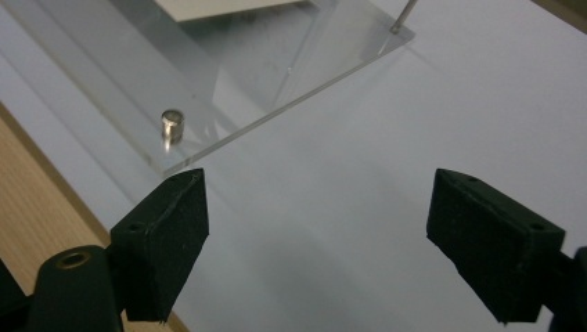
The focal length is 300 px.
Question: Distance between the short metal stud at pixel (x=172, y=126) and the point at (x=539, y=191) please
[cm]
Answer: 23.4 centimetres.

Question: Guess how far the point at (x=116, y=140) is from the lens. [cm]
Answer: 15.5 centimetres.

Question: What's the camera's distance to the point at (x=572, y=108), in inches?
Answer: 10.3 inches.

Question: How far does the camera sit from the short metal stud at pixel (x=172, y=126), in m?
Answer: 0.158 metres.

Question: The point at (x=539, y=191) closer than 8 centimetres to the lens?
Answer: No.

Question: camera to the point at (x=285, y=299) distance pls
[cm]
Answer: 13.3 centimetres.

